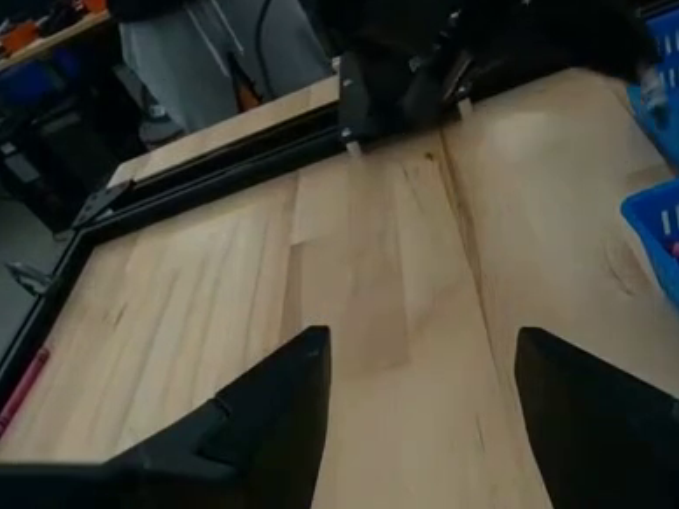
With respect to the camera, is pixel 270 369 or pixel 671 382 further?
pixel 671 382

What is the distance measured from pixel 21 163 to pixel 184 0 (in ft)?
6.10

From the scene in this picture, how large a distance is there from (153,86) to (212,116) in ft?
0.49

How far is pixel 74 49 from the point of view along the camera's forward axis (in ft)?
9.06

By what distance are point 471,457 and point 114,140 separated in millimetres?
2696

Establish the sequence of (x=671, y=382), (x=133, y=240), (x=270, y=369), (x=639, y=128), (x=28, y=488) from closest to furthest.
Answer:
(x=28, y=488), (x=270, y=369), (x=671, y=382), (x=639, y=128), (x=133, y=240)

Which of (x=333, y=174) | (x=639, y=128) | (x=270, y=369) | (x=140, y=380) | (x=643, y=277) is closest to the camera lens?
(x=270, y=369)

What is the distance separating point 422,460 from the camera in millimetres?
281

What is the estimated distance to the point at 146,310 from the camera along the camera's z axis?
1.619 ft

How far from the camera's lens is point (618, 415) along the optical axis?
0.07 meters

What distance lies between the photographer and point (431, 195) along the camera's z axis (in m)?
0.44

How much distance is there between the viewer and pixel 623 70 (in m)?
0.27

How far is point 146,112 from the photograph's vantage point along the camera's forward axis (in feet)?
9.34

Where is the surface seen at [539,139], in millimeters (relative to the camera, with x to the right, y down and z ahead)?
(155, -89, 429)

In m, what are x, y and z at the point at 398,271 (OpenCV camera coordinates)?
(0.041, 0.012, 0.390)

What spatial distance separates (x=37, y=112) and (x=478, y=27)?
2.90m

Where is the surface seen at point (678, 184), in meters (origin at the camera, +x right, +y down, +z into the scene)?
(0.162, -0.034, 0.260)

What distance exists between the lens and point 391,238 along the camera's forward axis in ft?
1.38

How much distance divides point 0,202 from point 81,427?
3745 millimetres

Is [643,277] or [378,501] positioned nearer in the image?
[378,501]

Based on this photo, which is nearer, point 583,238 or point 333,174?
point 583,238

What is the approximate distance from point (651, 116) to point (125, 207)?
0.52m

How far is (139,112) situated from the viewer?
9.478 feet
